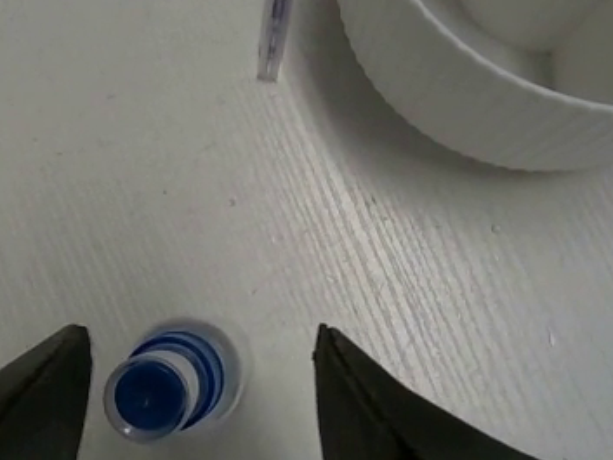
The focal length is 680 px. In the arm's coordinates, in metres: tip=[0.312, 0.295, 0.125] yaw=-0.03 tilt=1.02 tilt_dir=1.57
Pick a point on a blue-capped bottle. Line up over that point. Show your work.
Blue-capped bottle: pixel (181, 381)
Going straight down, the gripper lands at: (201, 344)
Gap right in the image ≈ -0.002 m
Gap up in the image ≈ -0.007 m
Image right, in the arm's axes = (cos(yaw), sin(yaw)) = (cos(-0.03), sin(-0.03)) = (1.000, -0.030)
Image up, in the arm's axes = (-sin(yaw), cos(yaw)) = (0.030, 1.000)
Move = gap right × image right + gap up × image up = -0.002 × (1.000, -0.030) + (-0.007) × (0.030, 1.000) = (-0.002, -0.007) m
Target = tip + move = (0.312, 0.295) + (-0.002, -0.007) = (0.310, 0.288) m
Distance to move = √((-0.002)² + (-0.007)²) = 0.007 m
Already lined up (within 0.02 m)? 0.007 < 0.02, so yes
